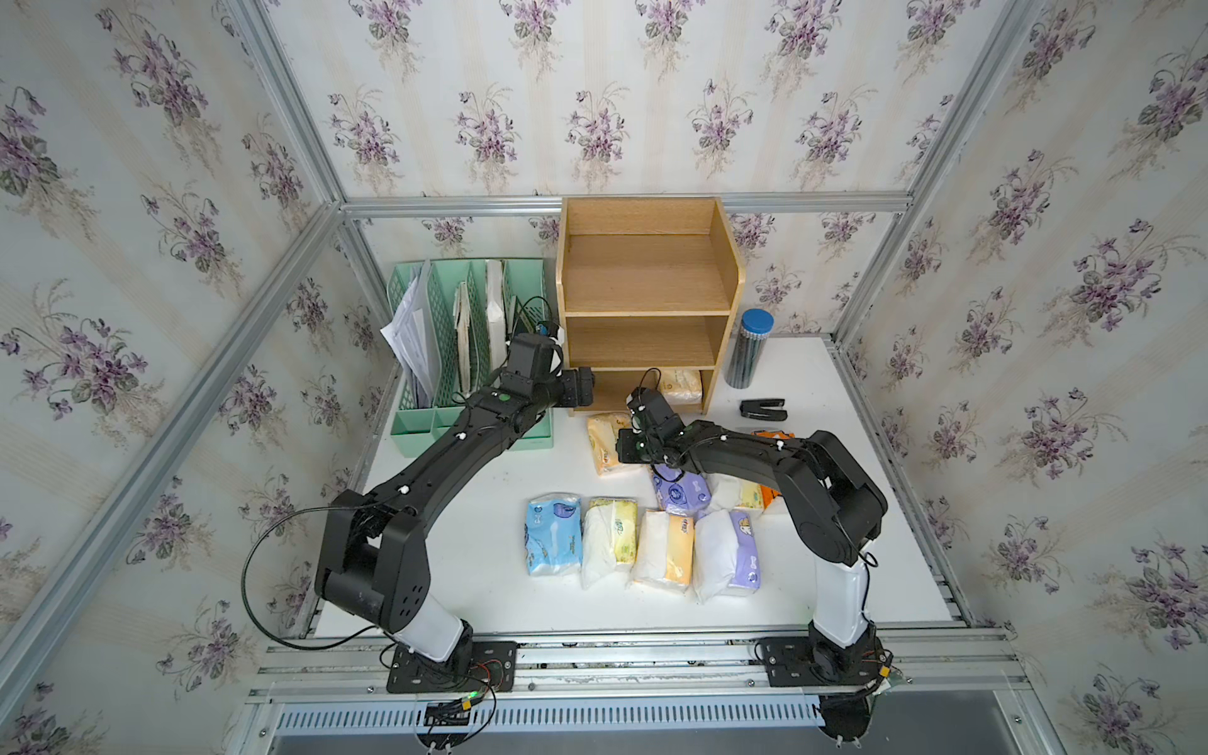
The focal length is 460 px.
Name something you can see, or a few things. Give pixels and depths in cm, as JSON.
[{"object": "yellow-green tissue pack", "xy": [608, 522], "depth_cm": 84.8}, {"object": "blue tissue pack", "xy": [552, 515], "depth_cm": 86.1}, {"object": "black stapler", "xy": [762, 408], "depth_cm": 106.4}, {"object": "blue-lidded cylindrical container", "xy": [756, 325], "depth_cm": 99.0}, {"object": "green plastic file organizer", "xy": [455, 322], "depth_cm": 96.1}]
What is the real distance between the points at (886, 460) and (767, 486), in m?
0.611
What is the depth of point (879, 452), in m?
1.031
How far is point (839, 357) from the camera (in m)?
1.246
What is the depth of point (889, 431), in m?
1.088
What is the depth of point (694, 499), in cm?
89.2
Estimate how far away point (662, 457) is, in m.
0.735
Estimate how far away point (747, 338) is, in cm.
100.3
